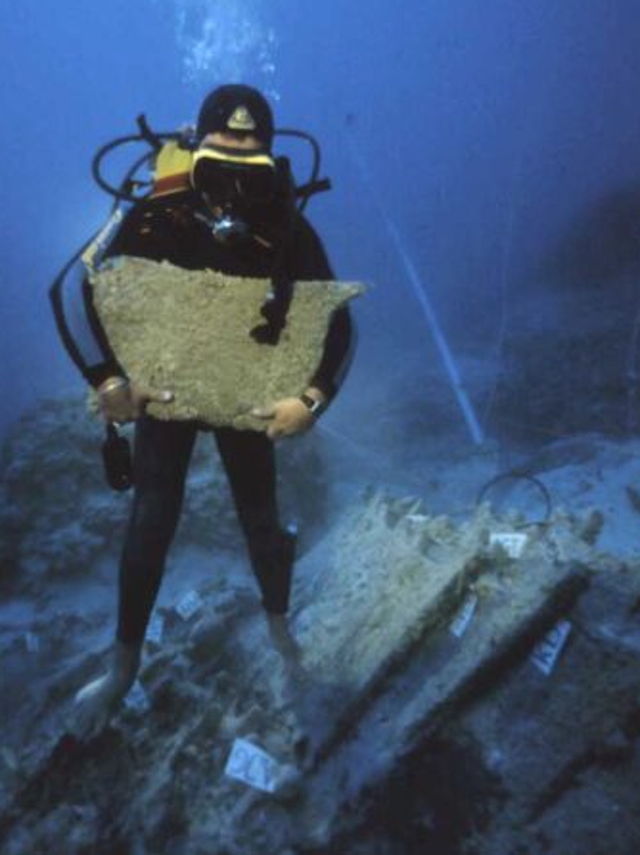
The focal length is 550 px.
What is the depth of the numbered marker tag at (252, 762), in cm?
269.1
